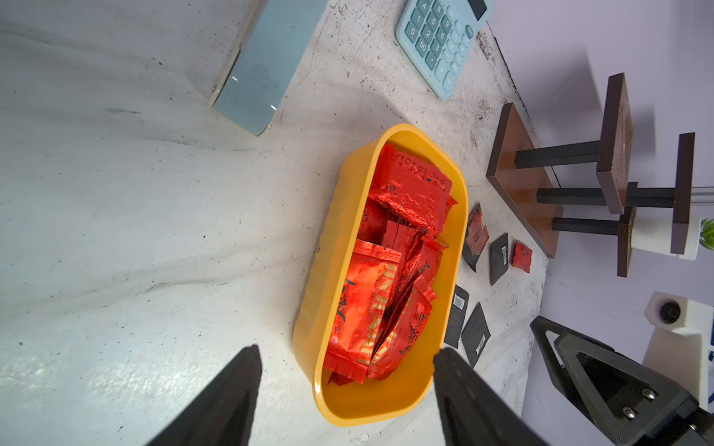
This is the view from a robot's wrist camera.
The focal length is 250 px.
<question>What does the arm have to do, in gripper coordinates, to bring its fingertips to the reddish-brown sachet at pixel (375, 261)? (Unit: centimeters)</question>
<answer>right by 2.0 centimeters, down by 3.6 centimeters and forward by 11.2 centimeters</answer>
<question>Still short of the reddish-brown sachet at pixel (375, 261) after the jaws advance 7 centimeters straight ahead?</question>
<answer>yes</answer>
